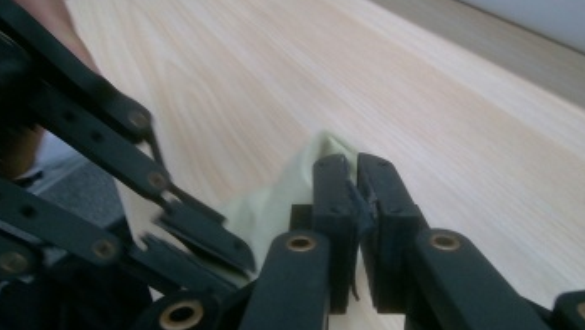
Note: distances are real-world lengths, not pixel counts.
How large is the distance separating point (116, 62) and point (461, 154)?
27.8 cm

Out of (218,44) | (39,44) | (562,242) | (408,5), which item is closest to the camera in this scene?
(39,44)

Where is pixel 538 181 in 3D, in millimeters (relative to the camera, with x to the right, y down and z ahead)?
(107, 7, 150)

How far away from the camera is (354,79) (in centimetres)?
21.8

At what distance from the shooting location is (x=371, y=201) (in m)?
0.077

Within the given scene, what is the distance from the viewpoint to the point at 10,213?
0.107m

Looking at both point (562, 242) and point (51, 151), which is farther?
point (51, 151)

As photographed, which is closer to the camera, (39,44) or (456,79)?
(39,44)

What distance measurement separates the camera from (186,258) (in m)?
0.127

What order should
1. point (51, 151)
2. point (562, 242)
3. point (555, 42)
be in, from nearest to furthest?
point (562, 242)
point (555, 42)
point (51, 151)

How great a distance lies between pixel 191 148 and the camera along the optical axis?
0.228 m

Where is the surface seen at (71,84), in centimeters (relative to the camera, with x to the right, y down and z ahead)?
(-6.9, -2.5, 11.8)

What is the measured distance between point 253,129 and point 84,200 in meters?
1.022

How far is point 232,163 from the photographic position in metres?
0.211

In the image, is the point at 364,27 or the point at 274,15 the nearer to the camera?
the point at 364,27

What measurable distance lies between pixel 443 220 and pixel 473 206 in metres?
0.014

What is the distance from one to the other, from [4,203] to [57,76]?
0.132 ft

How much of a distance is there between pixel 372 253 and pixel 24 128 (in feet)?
0.374

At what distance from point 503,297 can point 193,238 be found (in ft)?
0.329

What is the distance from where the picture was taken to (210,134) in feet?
0.751

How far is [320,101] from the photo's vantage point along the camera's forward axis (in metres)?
0.217

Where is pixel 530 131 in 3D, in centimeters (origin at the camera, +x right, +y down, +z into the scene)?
(11.3, -1.6, 16.4)

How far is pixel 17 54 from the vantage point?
0.110 metres
